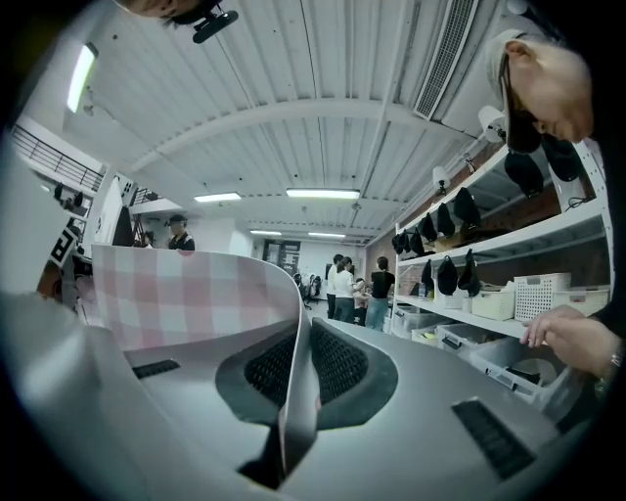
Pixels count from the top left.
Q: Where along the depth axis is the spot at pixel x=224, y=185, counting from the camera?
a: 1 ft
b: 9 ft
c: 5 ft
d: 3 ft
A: b: 9 ft
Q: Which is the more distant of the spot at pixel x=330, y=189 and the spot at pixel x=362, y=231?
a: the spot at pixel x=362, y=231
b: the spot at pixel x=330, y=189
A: a: the spot at pixel x=362, y=231
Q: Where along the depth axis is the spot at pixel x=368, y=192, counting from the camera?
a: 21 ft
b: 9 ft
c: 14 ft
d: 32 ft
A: b: 9 ft
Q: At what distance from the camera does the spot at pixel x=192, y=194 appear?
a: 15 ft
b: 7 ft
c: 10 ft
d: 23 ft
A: c: 10 ft
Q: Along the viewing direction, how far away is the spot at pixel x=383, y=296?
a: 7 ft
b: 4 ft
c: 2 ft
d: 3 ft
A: a: 7 ft
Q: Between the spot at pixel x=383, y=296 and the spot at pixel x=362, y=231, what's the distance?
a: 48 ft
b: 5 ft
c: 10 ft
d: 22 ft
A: c: 10 ft
